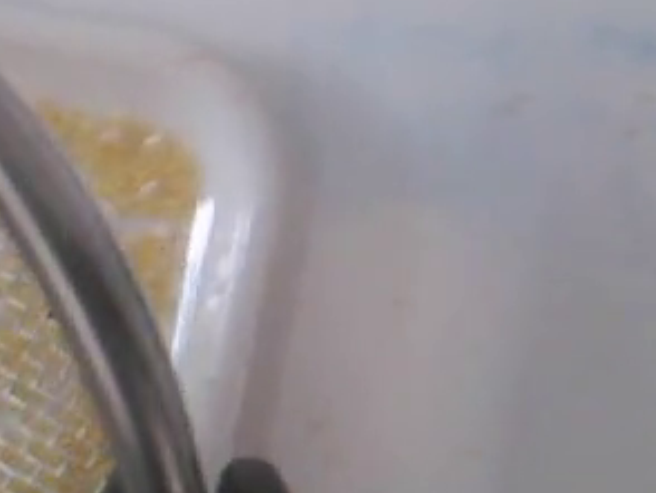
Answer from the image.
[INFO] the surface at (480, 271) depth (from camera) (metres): 0.216
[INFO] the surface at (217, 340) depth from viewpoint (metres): 0.209
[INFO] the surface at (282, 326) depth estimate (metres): 0.213
